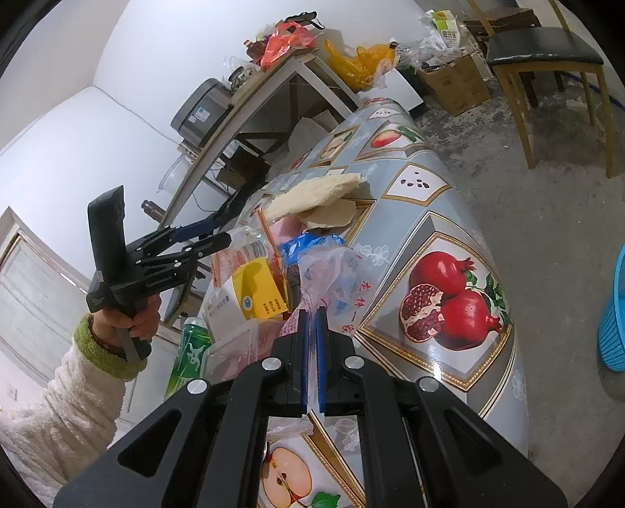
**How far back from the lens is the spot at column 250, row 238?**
Roughly 11.6in.

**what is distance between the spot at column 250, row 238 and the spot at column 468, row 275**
9.6in

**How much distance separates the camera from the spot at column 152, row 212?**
43.6in from the camera.

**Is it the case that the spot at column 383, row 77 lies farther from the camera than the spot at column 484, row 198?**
yes

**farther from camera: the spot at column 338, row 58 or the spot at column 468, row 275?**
The spot at column 338, row 58 is farther.

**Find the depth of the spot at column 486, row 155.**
27.8in.

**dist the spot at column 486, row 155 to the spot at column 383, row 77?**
Straight line: 33.8in.

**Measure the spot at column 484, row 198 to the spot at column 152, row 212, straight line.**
Roughly 60.8in.

